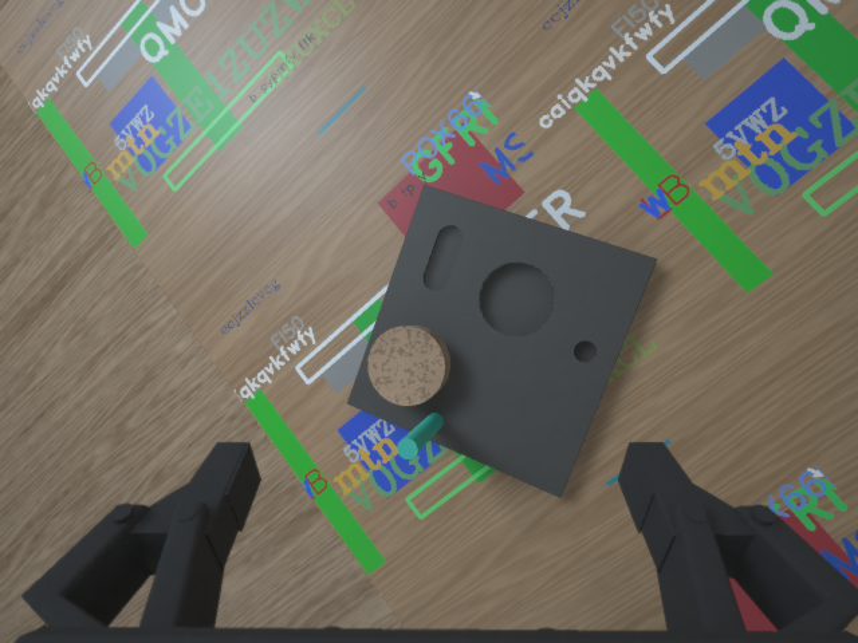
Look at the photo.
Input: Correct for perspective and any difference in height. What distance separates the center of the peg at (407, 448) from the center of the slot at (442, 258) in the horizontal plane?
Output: 3.9 inches
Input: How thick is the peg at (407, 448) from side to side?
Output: 0.4 inches
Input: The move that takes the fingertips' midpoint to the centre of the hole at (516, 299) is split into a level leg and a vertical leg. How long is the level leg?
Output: 2.1 inches
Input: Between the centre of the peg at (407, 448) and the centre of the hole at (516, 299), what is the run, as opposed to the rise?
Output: 3.5 inches
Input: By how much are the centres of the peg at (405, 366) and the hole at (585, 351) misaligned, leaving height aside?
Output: 4.0 inches
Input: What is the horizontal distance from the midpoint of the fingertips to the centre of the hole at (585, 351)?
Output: 2.2 inches
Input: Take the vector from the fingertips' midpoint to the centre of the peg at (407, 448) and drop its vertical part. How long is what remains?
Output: 1.7 inches
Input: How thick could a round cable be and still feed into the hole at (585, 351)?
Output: 0.5 inches
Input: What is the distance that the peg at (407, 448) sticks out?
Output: 2.5 inches
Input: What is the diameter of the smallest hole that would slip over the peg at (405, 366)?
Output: 1.8 inches
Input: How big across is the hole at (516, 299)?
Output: 1.7 inches
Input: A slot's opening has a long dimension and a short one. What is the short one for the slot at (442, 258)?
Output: 0.6 inches
